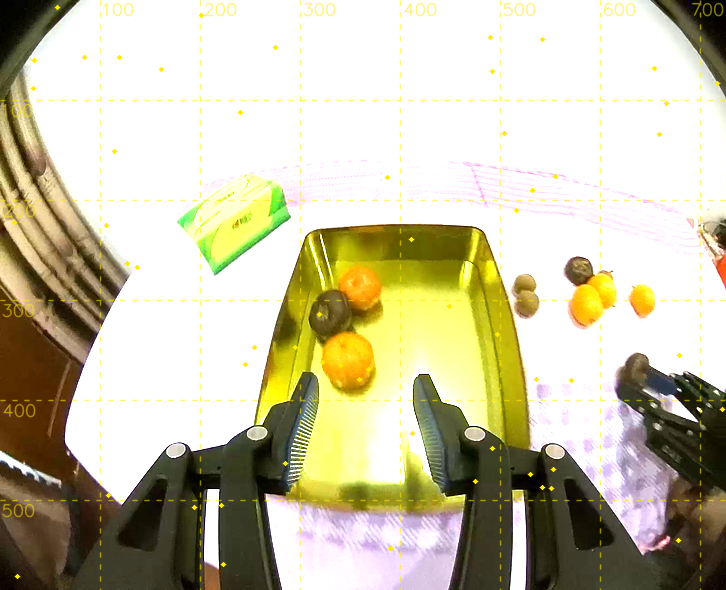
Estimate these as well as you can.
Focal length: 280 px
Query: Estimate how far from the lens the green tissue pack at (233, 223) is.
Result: 0.298 metres
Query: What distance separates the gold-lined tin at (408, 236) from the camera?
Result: 0.263 metres
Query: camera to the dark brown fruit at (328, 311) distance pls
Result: 0.229 metres
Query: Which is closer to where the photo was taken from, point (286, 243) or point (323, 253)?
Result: Point (323, 253)
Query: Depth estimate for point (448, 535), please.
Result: 0.140 metres
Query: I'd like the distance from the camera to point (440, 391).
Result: 0.207 metres
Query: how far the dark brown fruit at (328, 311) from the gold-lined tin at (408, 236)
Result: 0.108 metres
